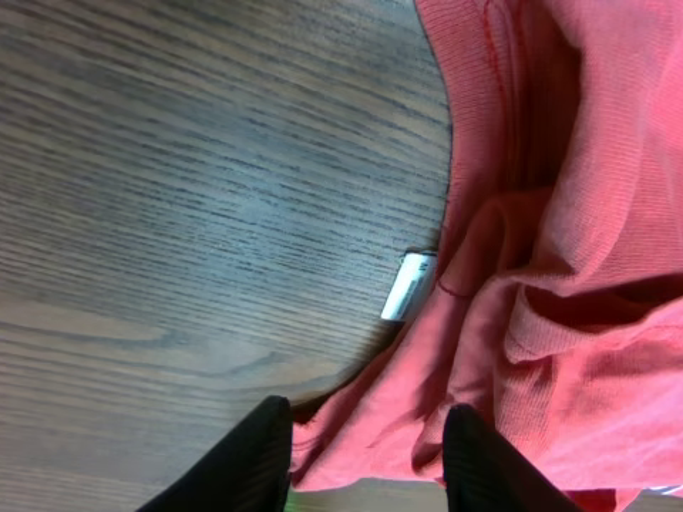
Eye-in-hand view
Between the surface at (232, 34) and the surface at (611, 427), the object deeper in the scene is the surface at (611, 427).
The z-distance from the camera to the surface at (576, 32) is ten centimetres.
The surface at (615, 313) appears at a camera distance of twelve centimetres.
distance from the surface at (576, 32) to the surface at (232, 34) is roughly eight centimetres
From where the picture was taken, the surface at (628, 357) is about thirteen centimetres away.
